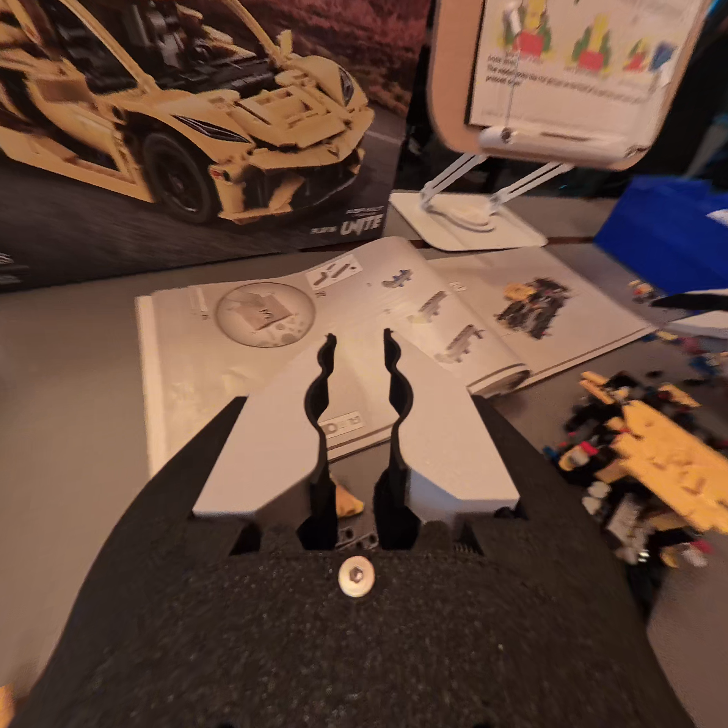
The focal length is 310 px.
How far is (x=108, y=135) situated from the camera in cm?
20.3

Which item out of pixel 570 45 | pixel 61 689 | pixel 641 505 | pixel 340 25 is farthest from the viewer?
pixel 570 45

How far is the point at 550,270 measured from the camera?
1.440 ft

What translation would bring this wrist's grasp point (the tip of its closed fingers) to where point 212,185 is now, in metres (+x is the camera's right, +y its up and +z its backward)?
(-0.127, 0.134, -0.103)

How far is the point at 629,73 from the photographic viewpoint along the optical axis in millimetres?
338

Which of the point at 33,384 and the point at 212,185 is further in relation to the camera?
the point at 212,185

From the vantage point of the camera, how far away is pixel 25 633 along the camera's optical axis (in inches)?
5.09

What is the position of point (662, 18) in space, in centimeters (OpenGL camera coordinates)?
(31.8, 36.7, -32.4)

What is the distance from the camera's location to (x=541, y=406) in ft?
0.879

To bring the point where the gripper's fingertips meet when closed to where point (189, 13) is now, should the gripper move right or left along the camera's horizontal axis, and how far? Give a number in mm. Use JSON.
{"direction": "left", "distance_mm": 107}

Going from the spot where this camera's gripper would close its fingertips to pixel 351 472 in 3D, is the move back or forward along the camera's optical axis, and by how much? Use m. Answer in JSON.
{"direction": "forward", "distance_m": 0.047}

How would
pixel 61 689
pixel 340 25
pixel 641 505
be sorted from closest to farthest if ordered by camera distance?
pixel 61 689 → pixel 641 505 → pixel 340 25

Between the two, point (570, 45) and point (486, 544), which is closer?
point (486, 544)

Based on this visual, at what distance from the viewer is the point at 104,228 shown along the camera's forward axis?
0.777ft

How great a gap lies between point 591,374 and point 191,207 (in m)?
0.398

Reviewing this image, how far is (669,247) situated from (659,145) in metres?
1.069

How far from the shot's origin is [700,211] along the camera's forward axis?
1.292 ft

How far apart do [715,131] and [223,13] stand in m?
5.802

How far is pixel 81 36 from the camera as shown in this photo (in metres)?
0.172

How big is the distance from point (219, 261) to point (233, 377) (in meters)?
0.148

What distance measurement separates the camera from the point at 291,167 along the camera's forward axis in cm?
27.7

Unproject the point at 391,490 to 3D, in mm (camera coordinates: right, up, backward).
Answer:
(17, -79, -190)

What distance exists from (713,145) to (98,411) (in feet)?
19.792

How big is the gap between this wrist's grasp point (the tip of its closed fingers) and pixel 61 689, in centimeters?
13.2

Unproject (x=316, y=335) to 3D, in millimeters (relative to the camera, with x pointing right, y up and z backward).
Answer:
(-41, 25, -266)

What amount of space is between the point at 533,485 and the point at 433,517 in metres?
0.024

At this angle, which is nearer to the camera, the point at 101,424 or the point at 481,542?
the point at 481,542
